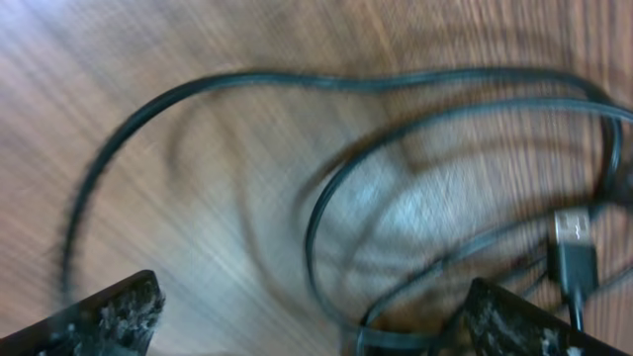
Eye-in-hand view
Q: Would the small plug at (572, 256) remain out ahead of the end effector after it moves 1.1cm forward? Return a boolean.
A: True
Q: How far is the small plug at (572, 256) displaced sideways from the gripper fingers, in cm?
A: 9.4cm to the right.
